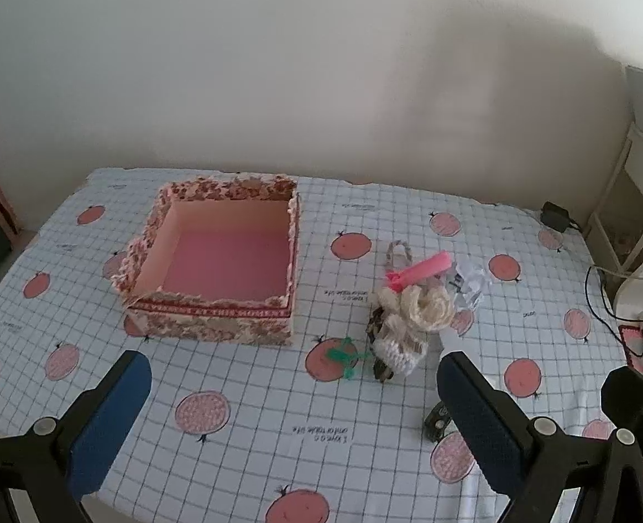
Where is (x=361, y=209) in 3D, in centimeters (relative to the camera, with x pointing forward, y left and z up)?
(65.8, -8.0, 10.1)

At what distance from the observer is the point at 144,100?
69.3cm

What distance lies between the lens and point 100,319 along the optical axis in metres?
0.47

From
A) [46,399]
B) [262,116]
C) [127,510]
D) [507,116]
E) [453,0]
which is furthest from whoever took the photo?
[262,116]

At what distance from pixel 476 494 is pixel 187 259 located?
0.57 meters

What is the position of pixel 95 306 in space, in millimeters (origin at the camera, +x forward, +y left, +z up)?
(483, 382, -79)

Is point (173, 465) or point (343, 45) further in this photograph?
point (343, 45)

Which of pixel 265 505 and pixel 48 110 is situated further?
pixel 48 110

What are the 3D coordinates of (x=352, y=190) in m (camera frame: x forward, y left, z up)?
(0.697, -0.066, 0.148)

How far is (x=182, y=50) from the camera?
59.2 cm

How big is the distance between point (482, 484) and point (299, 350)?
31.3 cm

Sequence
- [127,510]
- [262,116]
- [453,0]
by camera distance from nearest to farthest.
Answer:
[127,510], [453,0], [262,116]

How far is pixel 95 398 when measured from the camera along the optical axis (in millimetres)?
72

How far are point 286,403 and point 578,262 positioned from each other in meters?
0.64

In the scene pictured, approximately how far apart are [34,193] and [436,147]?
1.47m

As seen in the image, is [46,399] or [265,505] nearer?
[265,505]

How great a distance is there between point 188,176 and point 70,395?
0.55 meters

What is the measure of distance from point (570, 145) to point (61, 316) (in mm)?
1105

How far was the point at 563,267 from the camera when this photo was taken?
0.56 metres

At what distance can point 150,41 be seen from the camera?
1.888 feet

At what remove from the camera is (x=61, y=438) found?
0.183ft

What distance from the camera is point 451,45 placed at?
1.697ft

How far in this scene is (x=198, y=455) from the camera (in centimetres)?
34.6
